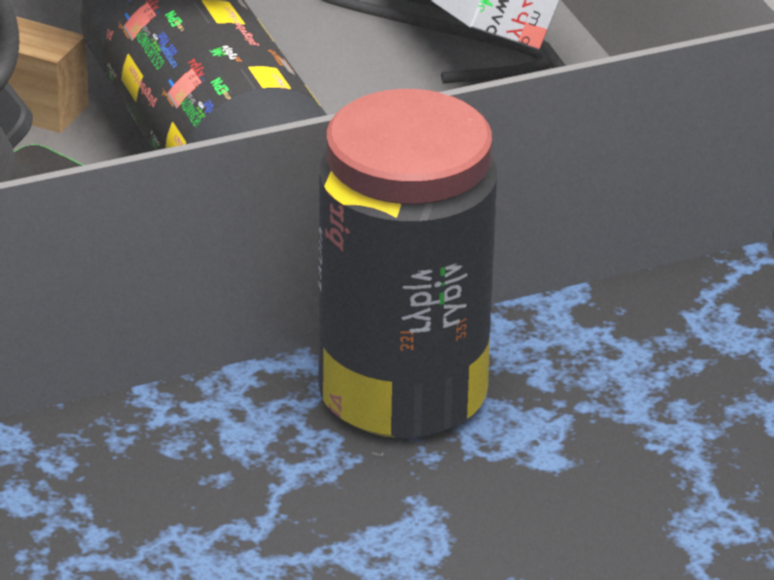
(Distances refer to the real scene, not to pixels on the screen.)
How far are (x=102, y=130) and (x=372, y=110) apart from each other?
0.884 feet

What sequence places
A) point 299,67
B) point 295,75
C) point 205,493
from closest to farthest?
point 205,493 < point 295,75 < point 299,67

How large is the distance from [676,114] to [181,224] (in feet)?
0.78

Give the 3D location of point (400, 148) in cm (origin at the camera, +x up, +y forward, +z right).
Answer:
(5.9, 133.9, 0.5)

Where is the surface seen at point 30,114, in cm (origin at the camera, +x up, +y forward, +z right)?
(8.1, 149.3, -16.5)

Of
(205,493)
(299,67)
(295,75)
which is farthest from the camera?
(299,67)

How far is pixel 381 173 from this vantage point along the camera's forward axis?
4.347ft

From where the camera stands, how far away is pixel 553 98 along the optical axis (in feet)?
4.70

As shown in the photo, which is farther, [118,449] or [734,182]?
[734,182]

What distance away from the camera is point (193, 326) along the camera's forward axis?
142.6cm

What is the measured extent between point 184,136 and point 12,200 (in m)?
0.13

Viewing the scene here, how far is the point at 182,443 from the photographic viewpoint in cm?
140.1

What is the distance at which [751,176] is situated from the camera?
59.26 inches

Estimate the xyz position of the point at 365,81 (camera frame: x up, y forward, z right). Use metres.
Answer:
(0.106, 1.635, -0.011)

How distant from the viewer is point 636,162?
1.47 meters

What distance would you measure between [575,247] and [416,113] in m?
0.16

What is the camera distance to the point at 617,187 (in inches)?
58.14

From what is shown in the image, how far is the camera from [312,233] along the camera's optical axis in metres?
1.42

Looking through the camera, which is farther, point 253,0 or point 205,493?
point 253,0

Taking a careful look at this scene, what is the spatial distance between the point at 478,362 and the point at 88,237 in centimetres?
17.7

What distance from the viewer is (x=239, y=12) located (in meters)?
1.52

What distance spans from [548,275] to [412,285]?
15.4 centimetres
